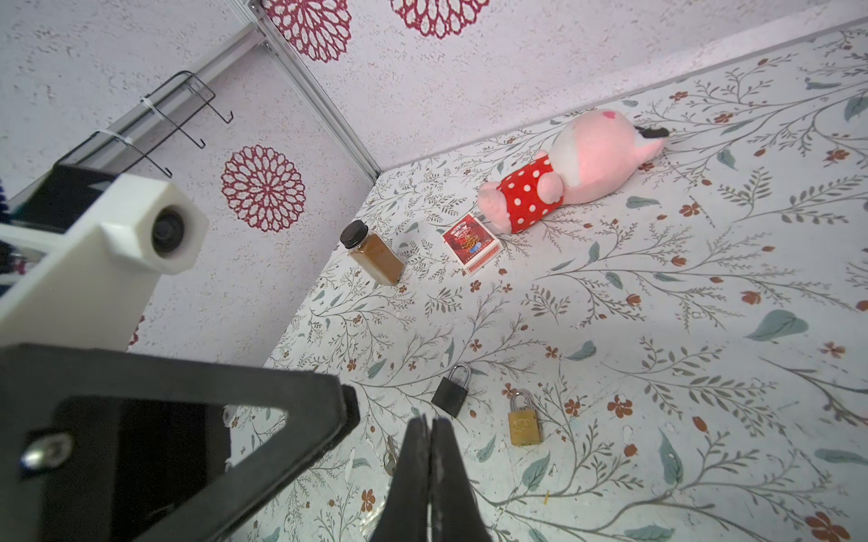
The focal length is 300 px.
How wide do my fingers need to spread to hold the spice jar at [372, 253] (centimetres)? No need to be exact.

I'd put it at 5 cm.

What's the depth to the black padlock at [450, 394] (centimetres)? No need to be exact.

32 cm from the camera.

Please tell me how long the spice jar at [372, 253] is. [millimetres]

My estimate is 110 mm.

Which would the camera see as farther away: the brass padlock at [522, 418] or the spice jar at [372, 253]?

The spice jar lies farther out.

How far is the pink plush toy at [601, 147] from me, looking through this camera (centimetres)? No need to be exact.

31 cm or so.

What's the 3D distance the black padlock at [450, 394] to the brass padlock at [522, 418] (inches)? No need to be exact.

I'd say 3 in.

